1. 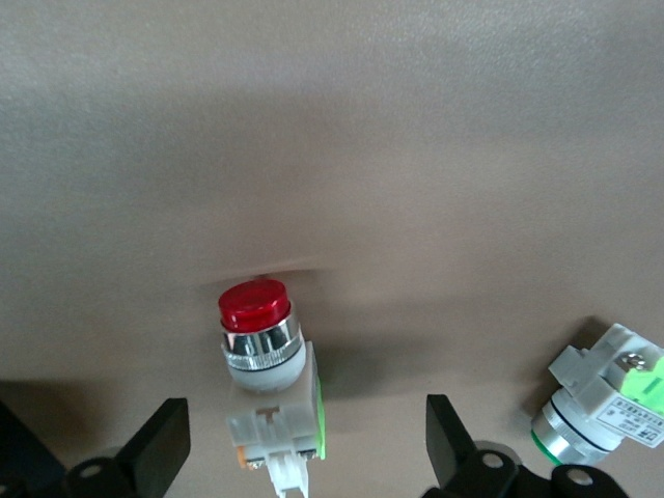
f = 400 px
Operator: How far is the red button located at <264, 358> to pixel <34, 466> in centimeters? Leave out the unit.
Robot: 12.7
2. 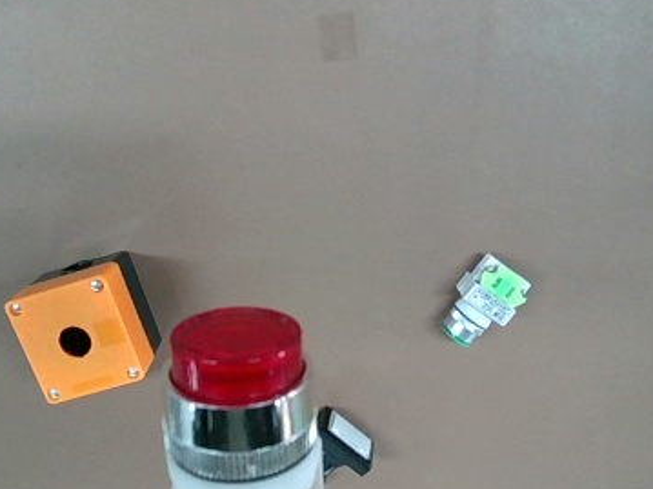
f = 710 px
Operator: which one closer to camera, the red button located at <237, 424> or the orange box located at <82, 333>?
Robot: red button
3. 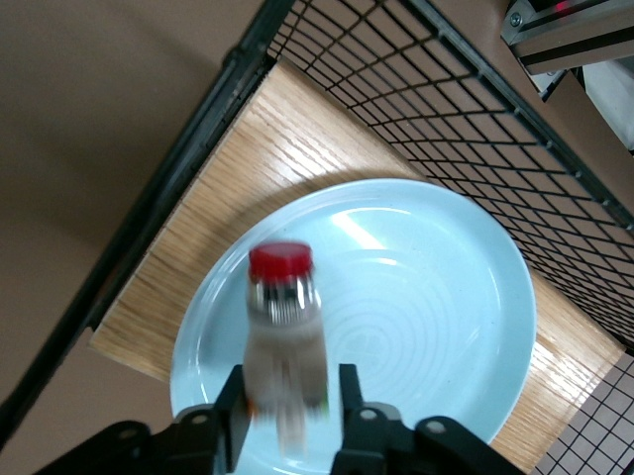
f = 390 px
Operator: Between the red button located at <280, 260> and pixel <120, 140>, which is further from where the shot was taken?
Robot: pixel <120, 140>
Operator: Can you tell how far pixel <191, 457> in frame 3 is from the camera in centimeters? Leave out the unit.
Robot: 9.1
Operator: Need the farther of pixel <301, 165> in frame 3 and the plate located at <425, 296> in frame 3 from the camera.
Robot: plate located at <425, 296> in frame 3
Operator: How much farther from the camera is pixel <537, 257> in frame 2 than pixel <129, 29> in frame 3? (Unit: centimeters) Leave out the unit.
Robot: 23.8
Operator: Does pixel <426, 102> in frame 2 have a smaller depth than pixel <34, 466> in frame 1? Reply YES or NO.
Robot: NO
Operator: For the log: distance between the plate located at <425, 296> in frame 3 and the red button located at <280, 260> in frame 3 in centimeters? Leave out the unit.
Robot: 10.4
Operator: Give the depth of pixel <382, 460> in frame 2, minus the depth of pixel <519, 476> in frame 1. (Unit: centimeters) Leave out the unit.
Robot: 45.4
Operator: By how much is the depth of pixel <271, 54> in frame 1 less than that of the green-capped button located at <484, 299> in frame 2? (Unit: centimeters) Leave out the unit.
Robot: 36.9
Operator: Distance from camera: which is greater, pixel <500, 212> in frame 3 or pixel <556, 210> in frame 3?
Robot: pixel <500, 212> in frame 3
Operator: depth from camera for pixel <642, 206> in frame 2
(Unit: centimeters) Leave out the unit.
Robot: 50.8
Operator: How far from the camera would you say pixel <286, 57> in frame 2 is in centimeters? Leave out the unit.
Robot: 47.5
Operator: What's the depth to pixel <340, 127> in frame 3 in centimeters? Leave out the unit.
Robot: 17.6
